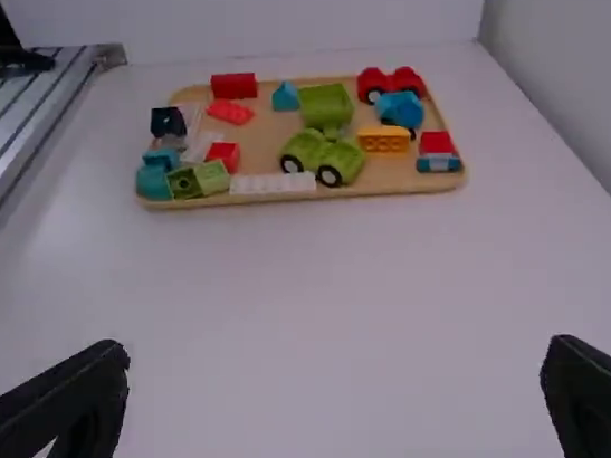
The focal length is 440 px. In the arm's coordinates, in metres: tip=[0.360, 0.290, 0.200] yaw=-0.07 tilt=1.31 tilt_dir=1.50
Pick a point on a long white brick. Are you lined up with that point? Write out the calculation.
Long white brick: at (274, 182)
Going straight down, the gripper lands: below the picture
Offset right in the picture ≈ -0.072 m
Offset up in the picture ≈ 0.338 m
Picture right, in the arm's axes = (cos(yaw), sin(yaw)) = (cos(-0.07), sin(-0.07)) = (0.998, -0.070)
Picture up, in the arm's axes = (-sin(yaw), cos(yaw)) = (0.070, 0.998)
Move = offset right * picture right + offset up * picture up = -0.072 * (0.998, -0.070) + 0.338 * (0.070, 0.998) = (-0.048, 0.342) m
New position = tip + move = (0.360, 0.290) + (-0.048, 0.342) = (0.312, 0.632) m
Distance to move = sqrt((-0.048)^2 + 0.342^2) = 0.345 m
Lined up (within 0.02 m)? 0.345 >= 0.02, so no
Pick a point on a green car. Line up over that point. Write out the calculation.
Green car: at (324, 159)
Going straight down, the gripper lands: below the picture
Offset right in the picture ≈ -0.016 m
Offset up in the picture ≈ 0.356 m
Picture right, in the arm's axes = (cos(yaw), sin(yaw)) = (cos(-0.07), sin(-0.07)) = (0.998, -0.070)
Picture up, in the arm's axes = (-sin(yaw), cos(yaw)) = (0.070, 0.998)
Move = offset right * picture right + offset up * picture up = -0.016 * (0.998, -0.070) + 0.356 * (0.070, 0.998) = (0.009, 0.356) m
New position = tip + move = (0.360, 0.290) + (0.009, 0.356) = (0.369, 0.646) m
Distance to move = sqrt(0.009^2 + 0.356^2) = 0.356 m
Lined up before moving (within 0.02 m)? 0.356 >= 0.02, so no
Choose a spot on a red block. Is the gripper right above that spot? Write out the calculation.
Red block: at (436, 143)
Going straight down, the gripper lands: below the picture
Offset right in the picture ≈ 0.115 m
Offset up in the picture ≈ 0.388 m
Picture right, in the arm's axes = (cos(yaw), sin(yaw)) = (cos(-0.07), sin(-0.07)) = (0.998, -0.070)
Picture up, in the arm's axes = (-sin(yaw), cos(yaw)) = (0.070, 0.998)
Move = offset right * picture right + offset up * picture up = 0.115 * (0.998, -0.070) + 0.388 * (0.070, 0.998) = (0.142, 0.379) m
New position = tip + move = (0.360, 0.290) + (0.142, 0.379) = (0.502, 0.669) m
Distance to move = sqrt(0.142^2 + 0.379^2) = 0.405 m
Lined up (within 0.02 m)? 0.405 >= 0.02, so no
